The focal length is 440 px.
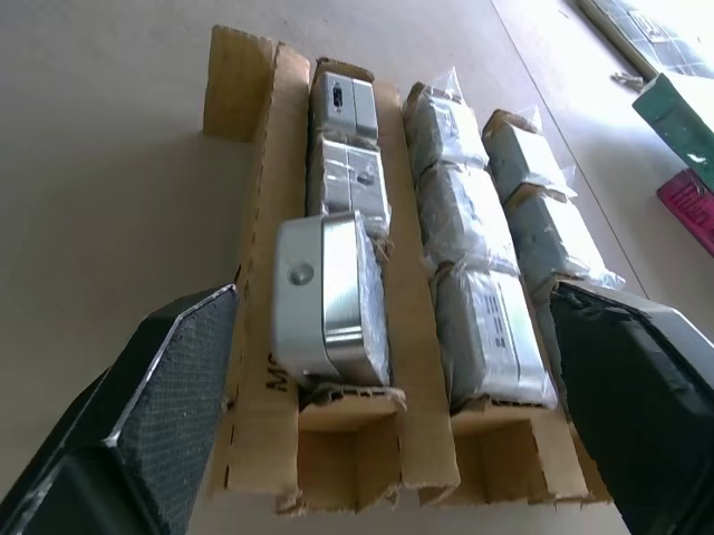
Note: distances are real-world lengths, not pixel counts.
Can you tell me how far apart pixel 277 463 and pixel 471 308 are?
72mm

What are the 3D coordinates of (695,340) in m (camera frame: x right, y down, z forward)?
(0.051, 0.011, 0.064)

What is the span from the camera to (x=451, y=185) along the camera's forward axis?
166mm

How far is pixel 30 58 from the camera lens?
191 mm

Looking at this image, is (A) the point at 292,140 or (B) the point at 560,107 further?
(B) the point at 560,107

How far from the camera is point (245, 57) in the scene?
179 millimetres

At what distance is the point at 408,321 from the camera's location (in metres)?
0.137

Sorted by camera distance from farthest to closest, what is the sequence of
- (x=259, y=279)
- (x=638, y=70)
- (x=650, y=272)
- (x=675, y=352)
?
(x=638, y=70)
(x=650, y=272)
(x=259, y=279)
(x=675, y=352)

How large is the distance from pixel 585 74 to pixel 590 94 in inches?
1.38

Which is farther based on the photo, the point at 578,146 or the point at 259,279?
the point at 578,146

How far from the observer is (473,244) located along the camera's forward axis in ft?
0.493

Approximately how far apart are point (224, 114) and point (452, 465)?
164mm

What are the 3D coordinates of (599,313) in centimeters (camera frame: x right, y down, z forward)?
(4.4, 0.9, 7.8)

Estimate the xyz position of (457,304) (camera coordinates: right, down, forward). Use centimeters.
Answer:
(3.3, 1.2, 13.8)

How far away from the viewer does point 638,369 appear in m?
0.068

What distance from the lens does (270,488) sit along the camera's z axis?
0.097 metres

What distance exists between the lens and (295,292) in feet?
0.362

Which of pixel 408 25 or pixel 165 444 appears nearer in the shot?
pixel 165 444

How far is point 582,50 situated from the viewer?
17.06 inches

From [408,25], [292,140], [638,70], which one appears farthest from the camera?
[638,70]

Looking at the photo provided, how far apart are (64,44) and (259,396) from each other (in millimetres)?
200

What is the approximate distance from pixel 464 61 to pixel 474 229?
0.233 metres

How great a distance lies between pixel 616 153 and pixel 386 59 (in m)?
0.189
